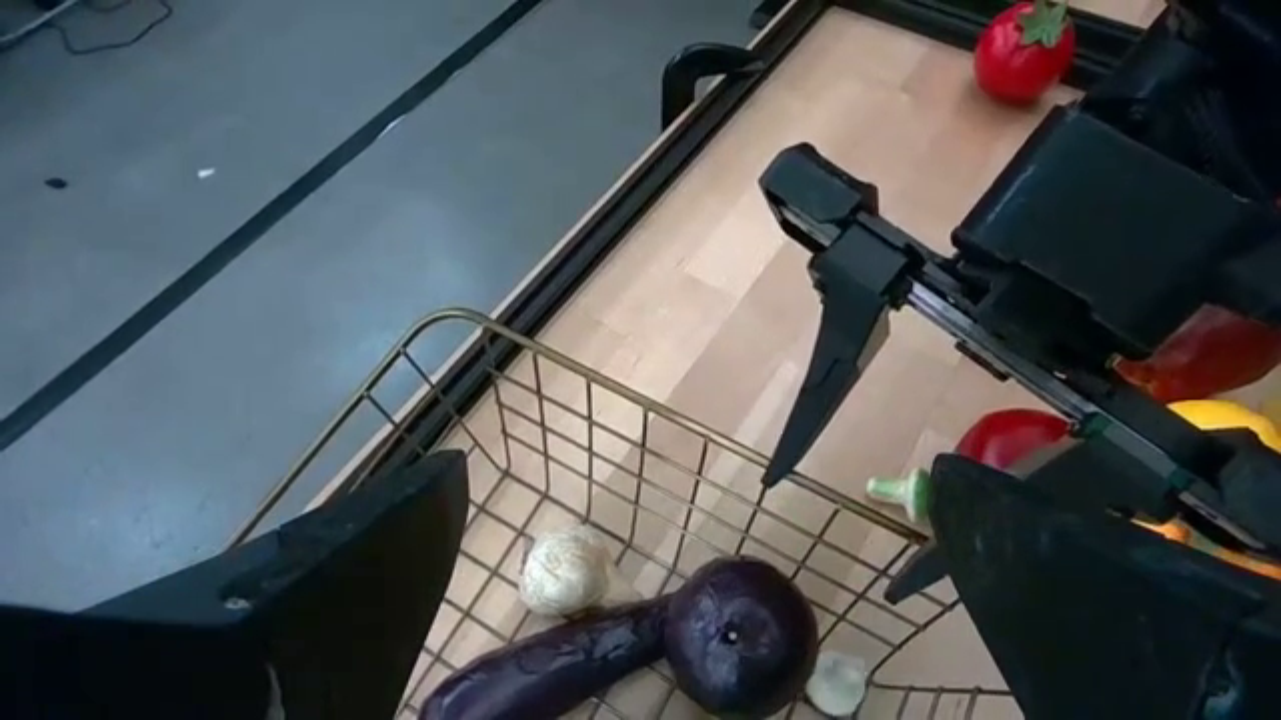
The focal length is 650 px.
is a 2.3 centimetres opening between the fingers too small for the white garlic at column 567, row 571?
A: No B: Yes
Answer:
B
In the camera's frame, what displacement brings the eggplant at column 541, row 677 to where the white garlic at column 567, row 571 is? Give left/right, up/down and forward/back.
A: right 0.9 centimetres, down 4.2 centimetres and forward 2.2 centimetres B: right 0.9 centimetres, up 4.2 centimetres and forward 2.2 centimetres
Answer:
B
